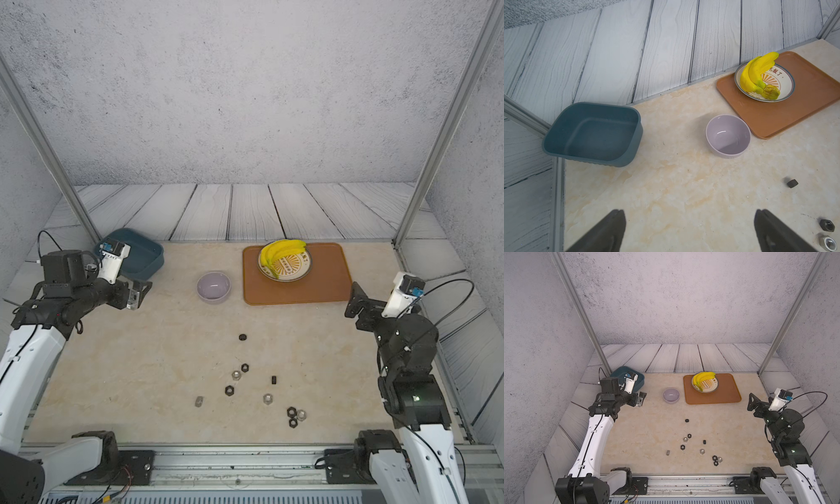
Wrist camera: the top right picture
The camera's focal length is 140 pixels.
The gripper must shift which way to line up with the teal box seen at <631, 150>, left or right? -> left
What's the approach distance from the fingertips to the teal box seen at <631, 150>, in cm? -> approx. 24.9cm
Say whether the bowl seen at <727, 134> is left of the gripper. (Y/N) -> N
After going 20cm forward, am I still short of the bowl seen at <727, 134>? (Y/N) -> Y
